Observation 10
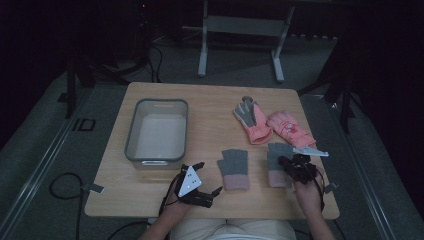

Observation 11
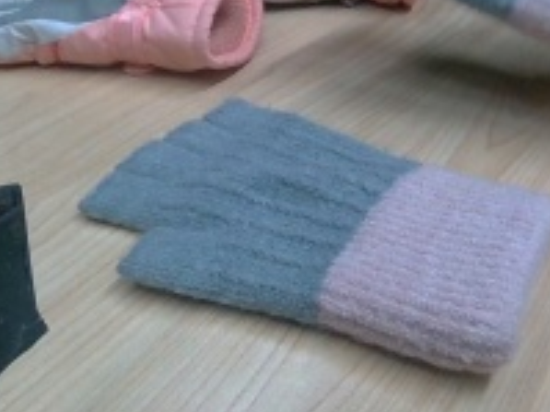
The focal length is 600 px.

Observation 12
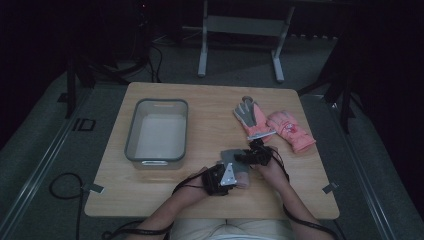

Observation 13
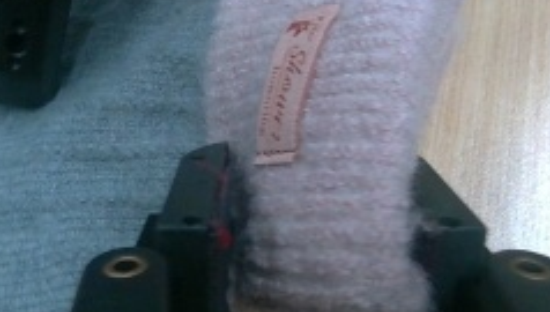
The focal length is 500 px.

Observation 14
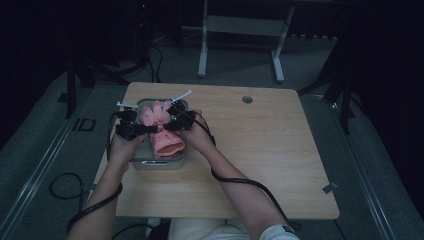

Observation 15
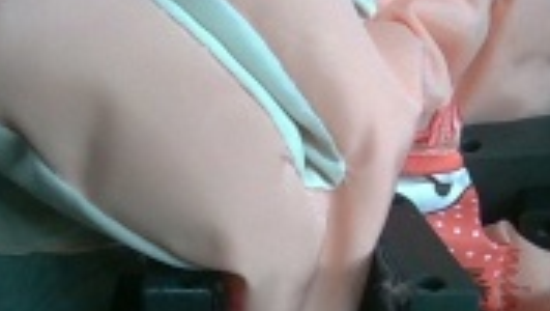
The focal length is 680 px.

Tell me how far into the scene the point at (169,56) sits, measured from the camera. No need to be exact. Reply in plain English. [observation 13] About 5 inches.
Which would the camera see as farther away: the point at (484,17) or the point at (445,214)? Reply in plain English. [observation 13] Farther: the point at (484,17)
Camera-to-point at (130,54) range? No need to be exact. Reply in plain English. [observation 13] Around 6 inches.
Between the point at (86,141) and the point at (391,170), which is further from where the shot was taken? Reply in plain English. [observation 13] The point at (86,141), I'd say.
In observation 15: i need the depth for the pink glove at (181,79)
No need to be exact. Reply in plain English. Somewhere near 3 inches.
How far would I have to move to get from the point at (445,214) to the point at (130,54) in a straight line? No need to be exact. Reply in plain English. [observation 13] Estimated: 4 inches.
